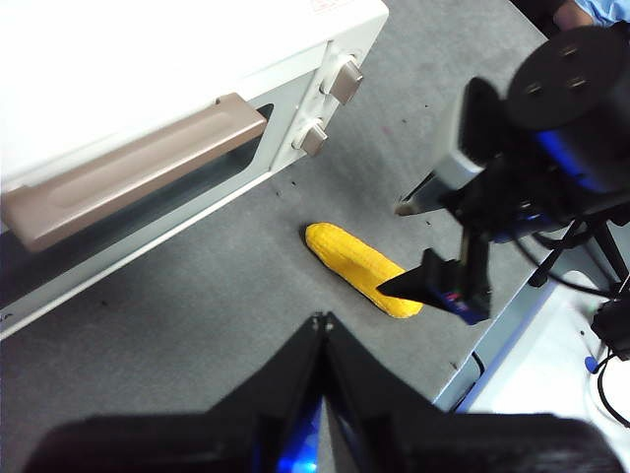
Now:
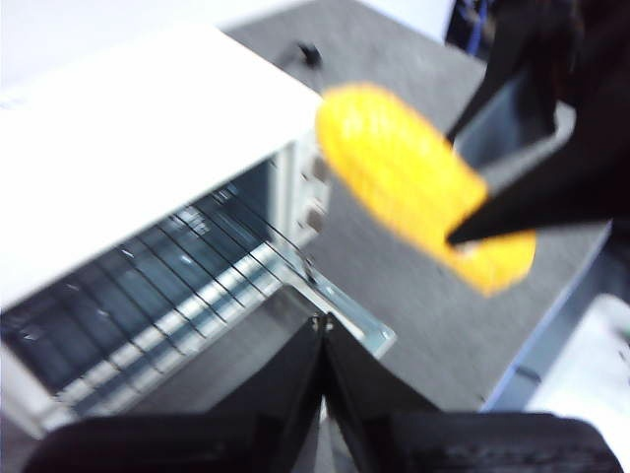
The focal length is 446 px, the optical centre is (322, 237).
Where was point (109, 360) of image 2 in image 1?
[36, 295]
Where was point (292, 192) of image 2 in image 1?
[300, 107]
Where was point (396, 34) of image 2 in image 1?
out of view
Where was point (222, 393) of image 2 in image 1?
[179, 339]
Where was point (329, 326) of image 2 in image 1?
on the gripper
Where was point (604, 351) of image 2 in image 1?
[568, 325]
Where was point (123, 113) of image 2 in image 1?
out of view
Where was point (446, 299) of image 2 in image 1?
hidden
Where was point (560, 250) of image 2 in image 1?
hidden
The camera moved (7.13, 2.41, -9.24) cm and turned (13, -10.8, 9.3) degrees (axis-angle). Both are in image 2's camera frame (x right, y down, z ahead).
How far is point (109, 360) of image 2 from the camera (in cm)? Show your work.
Match in image 1: (36, 295)
Lens distortion: small
Without the rotation = (36, 295) rotated by (-13, 10.8, -9.3) degrees = (149, 431)
Disparity in y = 431 - 360 = 71 px
Pixels from centre = 431 - 237 = 194 px
Depth = (focal length · move down - pixels from centre · move ahead) / disparity = (446 · 2.41 - 194 · (-9.24)) / 71 = (1074.86 - (-1792.56)) / 71 = 2867.42 / 71 = 40.4 cm
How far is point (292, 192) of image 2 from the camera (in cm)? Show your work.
Match in image 1: (300, 107)
Lens distortion: small
Without the rotation = (300, 107) rotated by (-13, 10.8, -9.3) degrees = (372, 209)
Disparity in x = 372 - 292 = 80 px
Pixels from centre = 372 - 322 = 50 px
Depth = (focal length · move right - pixels from centre · move ahead) / disparity = (446 · 7.13 - 50 · (-9.24)) / 80 = (3179.98 - (-462)) / 80 = 3641.98 / 80 = 45.5 cm
